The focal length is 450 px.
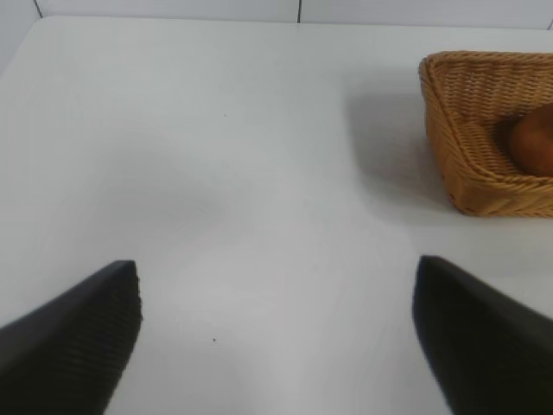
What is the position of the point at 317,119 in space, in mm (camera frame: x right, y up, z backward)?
(44, 94, -553)

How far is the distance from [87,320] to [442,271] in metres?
0.08

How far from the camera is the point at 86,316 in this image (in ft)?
0.31

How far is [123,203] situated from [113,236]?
41mm

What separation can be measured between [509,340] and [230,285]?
0.34m

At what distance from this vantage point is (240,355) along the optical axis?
36.0 cm

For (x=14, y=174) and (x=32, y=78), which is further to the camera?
(x=32, y=78)

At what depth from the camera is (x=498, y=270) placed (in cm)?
42.2

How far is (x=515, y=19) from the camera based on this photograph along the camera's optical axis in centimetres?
69.9

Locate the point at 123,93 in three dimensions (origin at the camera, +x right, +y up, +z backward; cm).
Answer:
(-20.0, 13.0, -56.9)

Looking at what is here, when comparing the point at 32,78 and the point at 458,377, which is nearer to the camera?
the point at 458,377

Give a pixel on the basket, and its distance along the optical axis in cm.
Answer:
(471, 130), 52.6 cm

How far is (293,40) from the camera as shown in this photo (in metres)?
0.66

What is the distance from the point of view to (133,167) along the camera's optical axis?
490mm

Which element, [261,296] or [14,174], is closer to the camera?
[261,296]

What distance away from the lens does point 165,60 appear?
619 millimetres

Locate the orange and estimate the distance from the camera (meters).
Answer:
(533, 143), 0.475 meters

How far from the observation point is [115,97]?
1.853 ft

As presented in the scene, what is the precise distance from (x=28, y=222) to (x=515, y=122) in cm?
54.8
